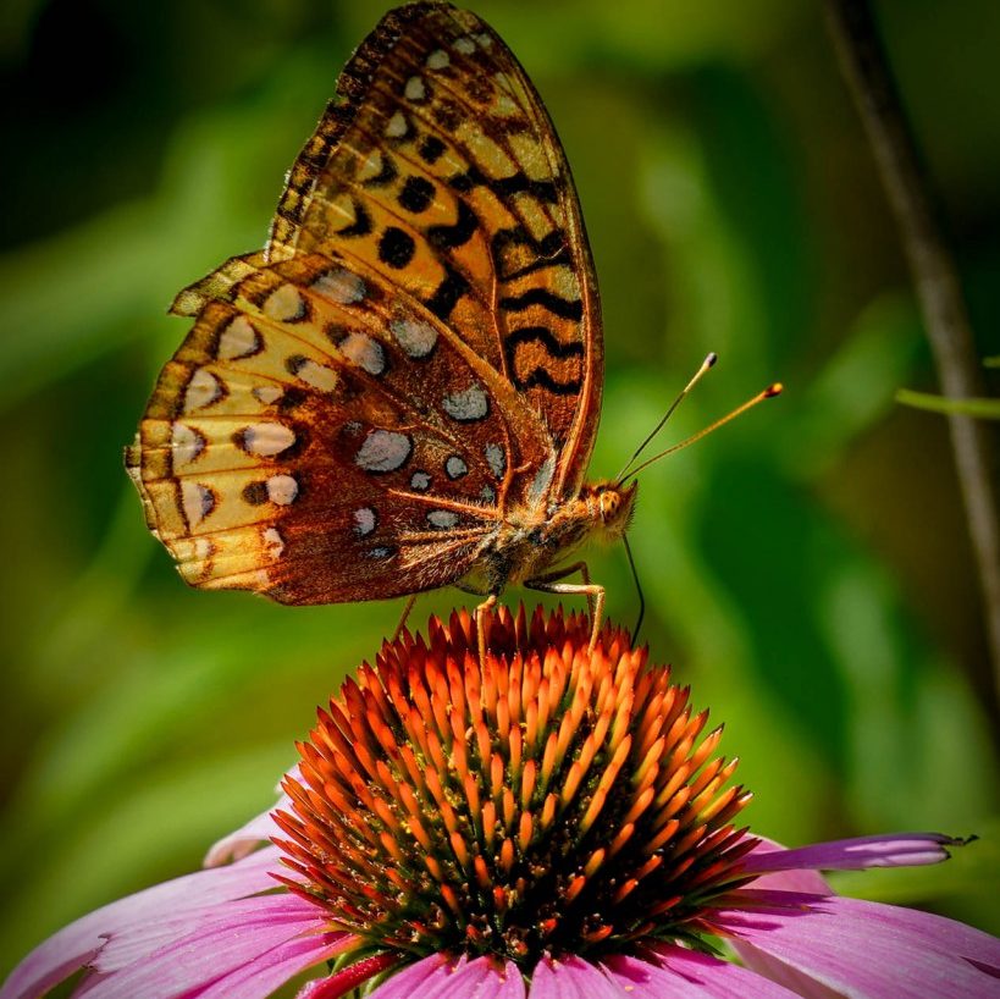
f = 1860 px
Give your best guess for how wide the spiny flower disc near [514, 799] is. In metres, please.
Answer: The spiny flower disc near [514, 799]: about 0.036 m.
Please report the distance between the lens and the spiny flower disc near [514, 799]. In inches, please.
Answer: 5.7 in or so.
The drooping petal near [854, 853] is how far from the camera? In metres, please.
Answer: Its depth is about 0.151 m.
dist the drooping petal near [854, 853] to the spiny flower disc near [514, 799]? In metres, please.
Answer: The distance is about 0.029 m.
